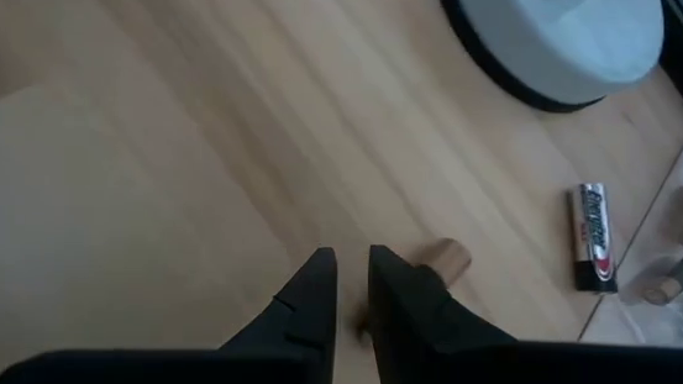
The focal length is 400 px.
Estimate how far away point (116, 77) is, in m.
0.126
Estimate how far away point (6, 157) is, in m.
0.110
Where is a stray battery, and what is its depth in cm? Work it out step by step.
Location: (593, 264)
Endpoints: (584, 184), (596, 292)
Span in the image = √((596 − 584)² + (292 − 184)²) = 109 px
True span ≈ 4.9 cm
Distance from the camera = focal length × true span ÷ span in the image = 400 × 4.9 ÷ 109 = 18.0 cm
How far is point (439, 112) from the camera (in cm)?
17.4
